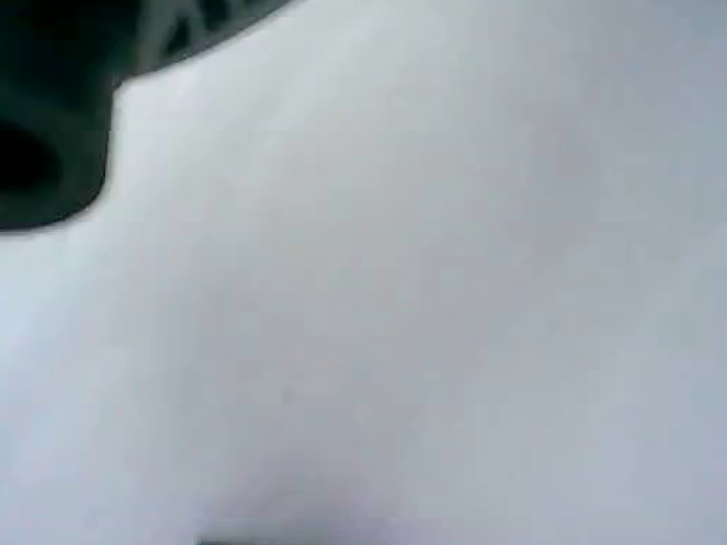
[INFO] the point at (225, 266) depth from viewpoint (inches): 9.3
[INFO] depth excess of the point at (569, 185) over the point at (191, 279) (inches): 1.4
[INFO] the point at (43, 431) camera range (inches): 8.3
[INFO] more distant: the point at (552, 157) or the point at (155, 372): point at (552, 157)
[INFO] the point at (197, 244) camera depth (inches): 9.3
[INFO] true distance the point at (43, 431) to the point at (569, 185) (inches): 8.6
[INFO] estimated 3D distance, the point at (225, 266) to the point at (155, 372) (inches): 1.8
